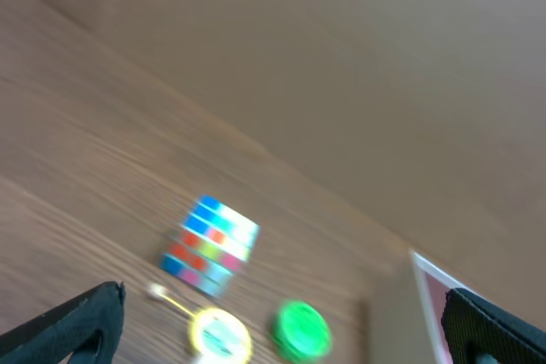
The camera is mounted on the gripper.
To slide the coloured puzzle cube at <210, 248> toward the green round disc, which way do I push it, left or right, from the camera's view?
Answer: right
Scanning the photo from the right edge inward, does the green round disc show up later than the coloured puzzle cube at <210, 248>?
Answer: no
